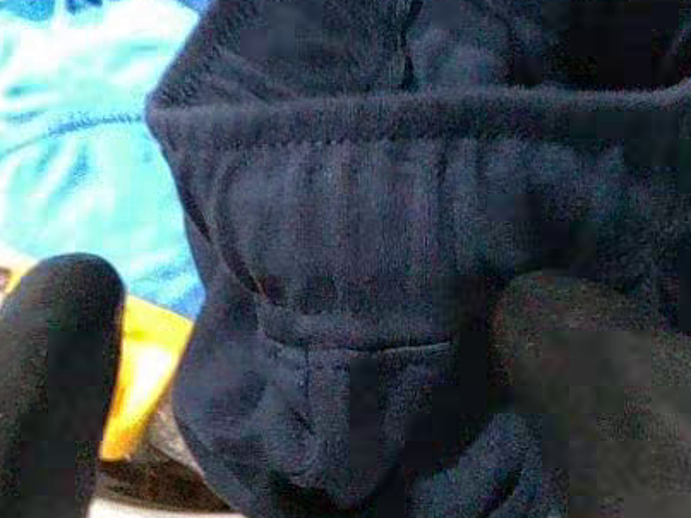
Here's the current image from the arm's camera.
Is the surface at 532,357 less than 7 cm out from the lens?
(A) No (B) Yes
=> A
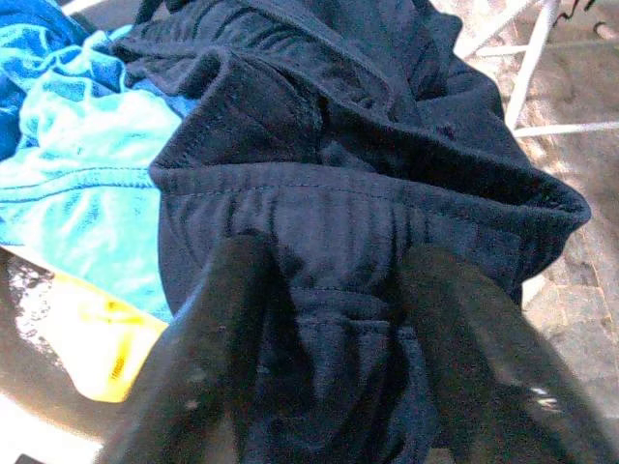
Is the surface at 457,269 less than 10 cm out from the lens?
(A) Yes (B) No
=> A
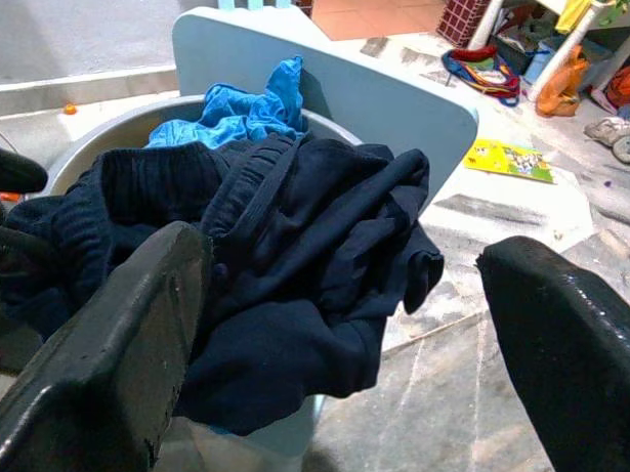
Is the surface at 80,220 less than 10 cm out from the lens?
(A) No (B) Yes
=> A
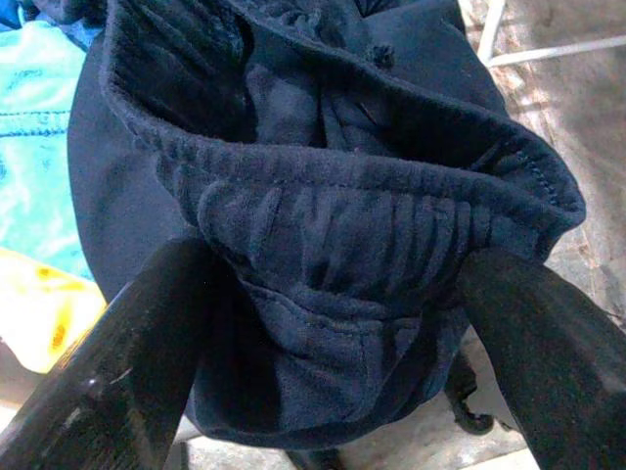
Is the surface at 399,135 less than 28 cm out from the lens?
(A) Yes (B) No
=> A
